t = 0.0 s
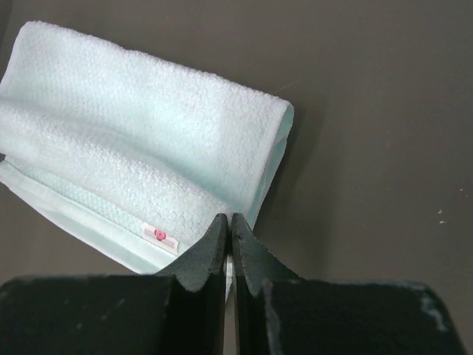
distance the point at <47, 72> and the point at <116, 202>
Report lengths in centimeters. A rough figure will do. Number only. 13
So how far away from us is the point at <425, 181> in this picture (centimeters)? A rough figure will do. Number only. 16
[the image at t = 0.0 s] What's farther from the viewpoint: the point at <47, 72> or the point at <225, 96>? point at <47, 72>
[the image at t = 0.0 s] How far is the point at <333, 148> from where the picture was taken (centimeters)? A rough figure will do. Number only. 18
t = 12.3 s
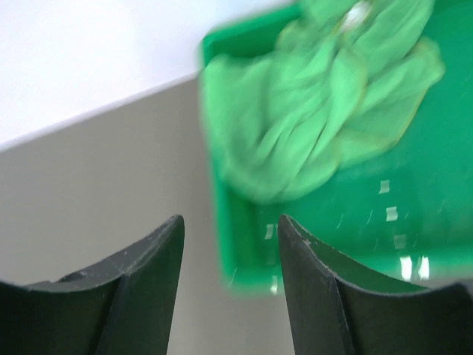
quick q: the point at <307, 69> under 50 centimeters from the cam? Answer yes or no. yes
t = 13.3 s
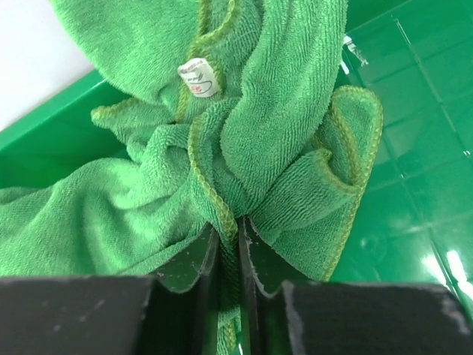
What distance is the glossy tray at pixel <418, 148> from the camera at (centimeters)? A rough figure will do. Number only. 14
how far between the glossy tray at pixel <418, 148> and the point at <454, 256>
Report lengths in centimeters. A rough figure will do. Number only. 5
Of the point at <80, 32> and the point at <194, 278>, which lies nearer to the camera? point at <194, 278>
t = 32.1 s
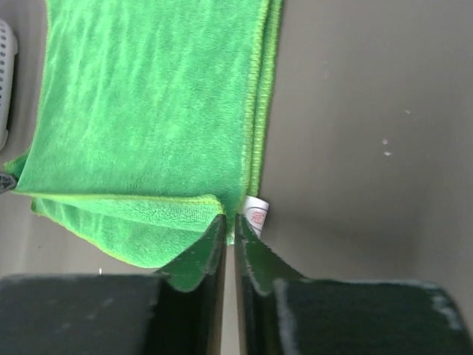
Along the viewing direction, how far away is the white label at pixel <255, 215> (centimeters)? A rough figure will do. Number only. 16
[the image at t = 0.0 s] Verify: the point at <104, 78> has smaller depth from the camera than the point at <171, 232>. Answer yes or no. no
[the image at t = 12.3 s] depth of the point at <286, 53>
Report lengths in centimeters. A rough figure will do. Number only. 27
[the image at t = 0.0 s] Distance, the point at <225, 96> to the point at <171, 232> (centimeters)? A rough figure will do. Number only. 9
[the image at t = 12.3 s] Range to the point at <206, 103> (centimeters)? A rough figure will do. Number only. 25
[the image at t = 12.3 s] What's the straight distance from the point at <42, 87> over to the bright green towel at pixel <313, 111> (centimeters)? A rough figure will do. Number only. 30
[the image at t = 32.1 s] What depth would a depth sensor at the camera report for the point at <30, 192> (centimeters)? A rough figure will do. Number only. 30
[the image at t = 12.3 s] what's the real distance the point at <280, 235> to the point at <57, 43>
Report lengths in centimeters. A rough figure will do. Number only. 28
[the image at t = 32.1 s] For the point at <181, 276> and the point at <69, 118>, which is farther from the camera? point at <69, 118>
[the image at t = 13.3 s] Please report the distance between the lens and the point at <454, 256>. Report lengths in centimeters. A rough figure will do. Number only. 13
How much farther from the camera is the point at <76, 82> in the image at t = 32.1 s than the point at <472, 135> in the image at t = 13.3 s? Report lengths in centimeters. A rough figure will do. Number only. 16
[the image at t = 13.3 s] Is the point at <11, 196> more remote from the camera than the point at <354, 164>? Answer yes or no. yes
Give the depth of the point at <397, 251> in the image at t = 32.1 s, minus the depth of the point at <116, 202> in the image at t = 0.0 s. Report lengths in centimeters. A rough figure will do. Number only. -6
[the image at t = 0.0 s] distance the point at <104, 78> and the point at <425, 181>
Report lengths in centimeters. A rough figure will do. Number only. 22
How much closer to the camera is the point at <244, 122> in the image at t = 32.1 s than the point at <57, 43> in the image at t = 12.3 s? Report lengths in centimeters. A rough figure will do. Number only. 11
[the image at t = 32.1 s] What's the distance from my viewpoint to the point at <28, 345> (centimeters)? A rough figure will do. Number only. 3
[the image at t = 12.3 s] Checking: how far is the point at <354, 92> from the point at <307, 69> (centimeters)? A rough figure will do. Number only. 4
